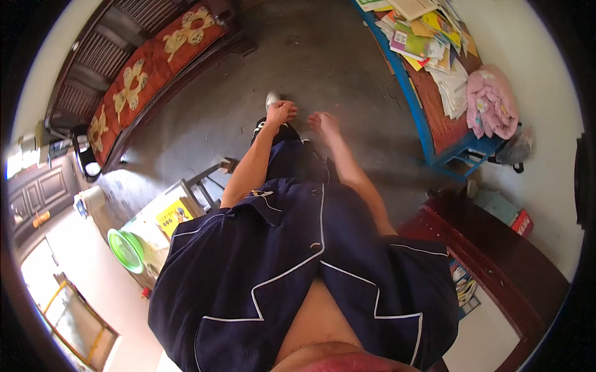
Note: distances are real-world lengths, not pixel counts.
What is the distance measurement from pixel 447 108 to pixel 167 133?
191.2 cm

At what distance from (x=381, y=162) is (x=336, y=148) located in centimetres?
103.3

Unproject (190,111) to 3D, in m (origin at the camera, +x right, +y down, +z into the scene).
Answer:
(-0.794, -0.520, 1.162)

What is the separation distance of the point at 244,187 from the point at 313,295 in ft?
0.86

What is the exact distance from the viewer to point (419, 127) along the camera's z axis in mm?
878

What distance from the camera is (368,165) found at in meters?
1.39

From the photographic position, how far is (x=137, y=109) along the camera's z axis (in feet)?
2.84

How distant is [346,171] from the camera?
447mm

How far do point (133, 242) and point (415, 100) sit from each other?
1.92 m

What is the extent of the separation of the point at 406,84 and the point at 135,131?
1965 millimetres

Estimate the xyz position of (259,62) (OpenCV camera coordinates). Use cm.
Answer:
(-28.1, -85.0, 113.8)

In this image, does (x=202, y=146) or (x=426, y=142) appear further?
(x=202, y=146)

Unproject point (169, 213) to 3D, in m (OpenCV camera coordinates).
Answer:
(-0.637, 0.152, 0.773)

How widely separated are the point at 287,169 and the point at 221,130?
40.65 inches

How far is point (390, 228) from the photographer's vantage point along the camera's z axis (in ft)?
1.09

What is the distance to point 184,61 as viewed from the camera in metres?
0.78

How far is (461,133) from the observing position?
86.3 centimetres

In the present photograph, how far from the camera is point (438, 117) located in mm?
833

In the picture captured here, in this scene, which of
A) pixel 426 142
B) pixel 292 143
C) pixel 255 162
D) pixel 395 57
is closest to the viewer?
pixel 255 162

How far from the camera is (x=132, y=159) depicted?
1.22 meters

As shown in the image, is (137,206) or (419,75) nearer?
(419,75)

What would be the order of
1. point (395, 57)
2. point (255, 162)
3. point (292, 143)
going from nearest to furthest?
1. point (255, 162)
2. point (292, 143)
3. point (395, 57)

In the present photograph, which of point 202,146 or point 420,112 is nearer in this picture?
point 420,112
